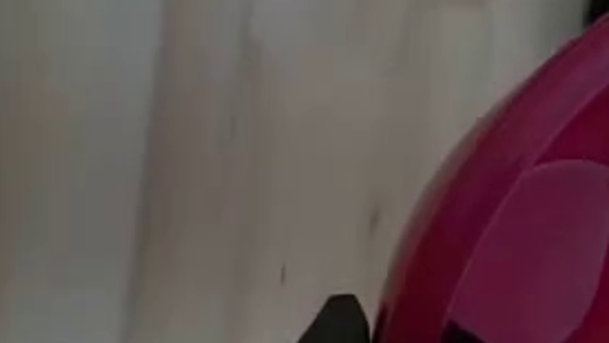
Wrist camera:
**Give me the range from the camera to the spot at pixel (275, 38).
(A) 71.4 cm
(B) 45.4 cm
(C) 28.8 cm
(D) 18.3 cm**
(D) 18.3 cm

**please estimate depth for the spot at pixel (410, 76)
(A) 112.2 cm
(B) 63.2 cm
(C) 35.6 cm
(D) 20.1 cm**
(D) 20.1 cm

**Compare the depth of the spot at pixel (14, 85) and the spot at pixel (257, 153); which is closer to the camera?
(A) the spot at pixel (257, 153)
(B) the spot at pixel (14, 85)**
(B) the spot at pixel (14, 85)

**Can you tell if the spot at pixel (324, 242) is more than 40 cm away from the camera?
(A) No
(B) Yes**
(A) No

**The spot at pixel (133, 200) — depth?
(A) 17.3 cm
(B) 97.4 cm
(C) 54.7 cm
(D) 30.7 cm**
(A) 17.3 cm

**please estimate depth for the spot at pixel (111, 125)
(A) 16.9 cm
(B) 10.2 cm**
(A) 16.9 cm

